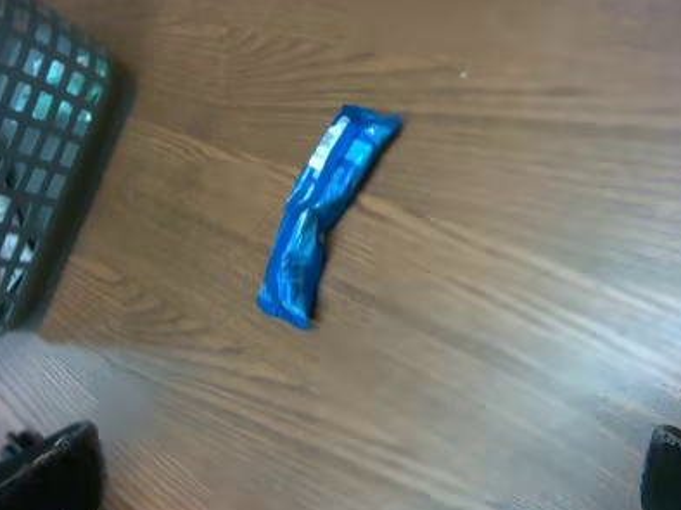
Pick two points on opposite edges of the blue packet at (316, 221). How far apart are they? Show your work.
Real size ≈ 18.7 cm
Endpoints: (273, 317), (368, 110)
Size in pixels = √((368 - 273)² + (317 - 110)²) = 228 px
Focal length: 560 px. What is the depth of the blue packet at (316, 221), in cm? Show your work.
Depth = focal length × real size / size in pixels = 560 × 18.7 / 228 = 45.9 cm
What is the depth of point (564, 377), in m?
0.36
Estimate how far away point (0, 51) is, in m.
0.49
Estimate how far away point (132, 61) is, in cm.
65.7
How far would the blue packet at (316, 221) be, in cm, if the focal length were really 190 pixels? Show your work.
Depth = focal length × real size / size in pixels = 190 × 18.7 / 228 = 15.6 cm
